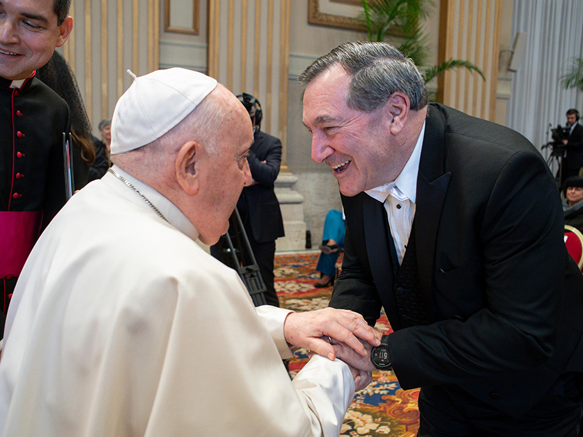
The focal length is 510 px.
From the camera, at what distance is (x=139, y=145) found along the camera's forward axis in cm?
101

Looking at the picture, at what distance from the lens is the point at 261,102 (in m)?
7.36

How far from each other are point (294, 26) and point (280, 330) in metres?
7.00

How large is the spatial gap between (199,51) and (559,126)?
7060 millimetres

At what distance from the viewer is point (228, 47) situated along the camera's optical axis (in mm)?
7114

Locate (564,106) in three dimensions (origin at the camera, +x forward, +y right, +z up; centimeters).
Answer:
(1188, 642, 264)

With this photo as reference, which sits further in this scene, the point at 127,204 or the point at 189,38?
the point at 189,38

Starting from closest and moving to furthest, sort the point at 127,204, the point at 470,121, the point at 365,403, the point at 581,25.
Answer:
the point at 127,204 < the point at 470,121 < the point at 365,403 < the point at 581,25

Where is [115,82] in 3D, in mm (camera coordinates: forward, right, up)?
(6745, -2322, 1799)

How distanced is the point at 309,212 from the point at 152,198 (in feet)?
22.9

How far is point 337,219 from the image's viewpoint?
5.82 metres

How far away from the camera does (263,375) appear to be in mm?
907

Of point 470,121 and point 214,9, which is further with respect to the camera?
point 214,9

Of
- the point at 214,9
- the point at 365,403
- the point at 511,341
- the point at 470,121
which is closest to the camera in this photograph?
the point at 511,341

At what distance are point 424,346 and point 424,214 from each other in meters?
0.35

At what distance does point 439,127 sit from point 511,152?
0.25 m

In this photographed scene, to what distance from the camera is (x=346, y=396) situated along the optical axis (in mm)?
1218

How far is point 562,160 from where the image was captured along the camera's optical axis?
32.2 feet

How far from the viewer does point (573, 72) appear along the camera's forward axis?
11603 millimetres

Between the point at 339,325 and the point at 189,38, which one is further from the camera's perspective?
the point at 189,38

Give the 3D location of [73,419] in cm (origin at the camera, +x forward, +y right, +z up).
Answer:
(88, -38, -35)

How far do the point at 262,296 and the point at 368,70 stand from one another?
1.81 meters

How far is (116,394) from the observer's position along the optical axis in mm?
844
